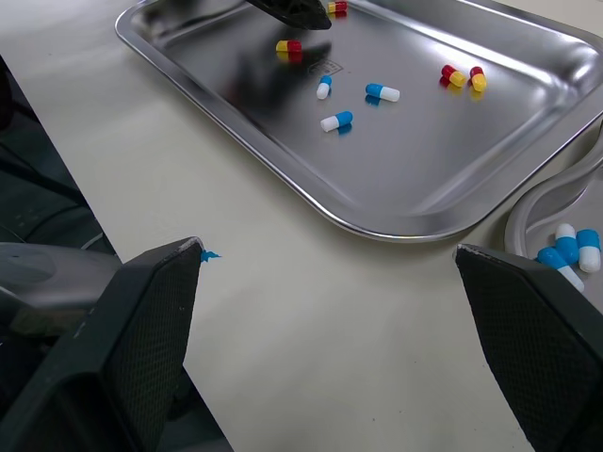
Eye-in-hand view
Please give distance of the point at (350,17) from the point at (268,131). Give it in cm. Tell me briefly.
Roughly 15.8 cm.
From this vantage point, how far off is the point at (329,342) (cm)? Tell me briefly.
The camera is 14.4 cm from the point at (329,342).
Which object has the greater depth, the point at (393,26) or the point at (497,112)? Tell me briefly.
My answer is the point at (393,26).
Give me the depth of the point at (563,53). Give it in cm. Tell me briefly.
Depth: 22.3 cm.
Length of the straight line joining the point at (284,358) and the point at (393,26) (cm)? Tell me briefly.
Around 27.3 cm, point to point.
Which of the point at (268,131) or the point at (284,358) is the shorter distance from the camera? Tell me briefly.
Should be the point at (284,358).
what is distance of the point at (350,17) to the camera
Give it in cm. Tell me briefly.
Looks like 30.7 cm.
